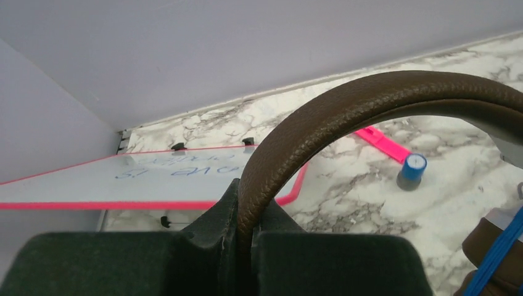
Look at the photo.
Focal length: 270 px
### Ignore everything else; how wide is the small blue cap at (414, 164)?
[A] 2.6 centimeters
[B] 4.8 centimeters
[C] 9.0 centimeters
[A]

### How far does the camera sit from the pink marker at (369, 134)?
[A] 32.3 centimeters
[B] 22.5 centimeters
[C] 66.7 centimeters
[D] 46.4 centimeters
[D]

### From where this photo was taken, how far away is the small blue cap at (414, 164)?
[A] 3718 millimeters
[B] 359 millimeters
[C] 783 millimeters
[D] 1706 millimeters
[B]

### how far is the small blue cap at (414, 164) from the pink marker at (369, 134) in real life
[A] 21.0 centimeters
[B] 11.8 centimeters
[B]

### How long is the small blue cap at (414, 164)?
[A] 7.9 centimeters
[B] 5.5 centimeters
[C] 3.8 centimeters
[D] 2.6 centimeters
[C]

